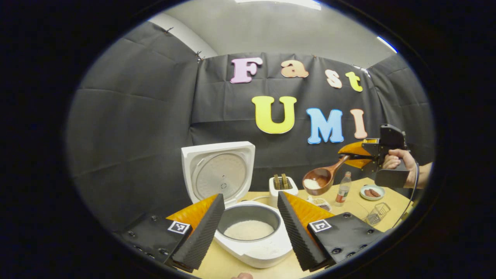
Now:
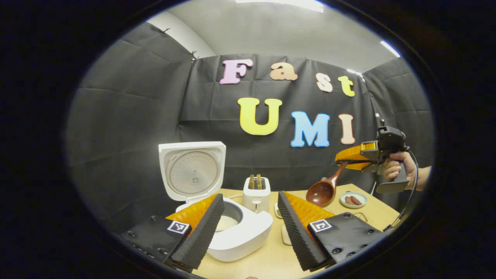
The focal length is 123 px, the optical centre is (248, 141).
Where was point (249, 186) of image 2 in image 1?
[275, 187]
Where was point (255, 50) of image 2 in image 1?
[261, 49]
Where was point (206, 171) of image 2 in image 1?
[235, 174]
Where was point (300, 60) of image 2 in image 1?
[308, 57]
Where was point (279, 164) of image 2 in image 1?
[298, 162]
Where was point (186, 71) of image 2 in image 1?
[193, 71]
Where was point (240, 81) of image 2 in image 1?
[251, 80]
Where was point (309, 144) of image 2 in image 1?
[325, 140]
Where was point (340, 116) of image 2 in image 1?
[351, 111]
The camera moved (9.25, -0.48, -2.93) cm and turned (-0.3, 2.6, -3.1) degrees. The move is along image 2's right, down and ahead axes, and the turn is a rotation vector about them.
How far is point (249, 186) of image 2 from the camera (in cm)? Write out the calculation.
Match in image 1: (275, 187)
Lens distortion: too large to triangulate
Estimated depth ≈ 62.8 cm
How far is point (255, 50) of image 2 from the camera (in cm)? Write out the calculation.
Match in image 1: (261, 49)
Lens distortion: too large to triangulate
Estimated depth ≈ 196.7 cm
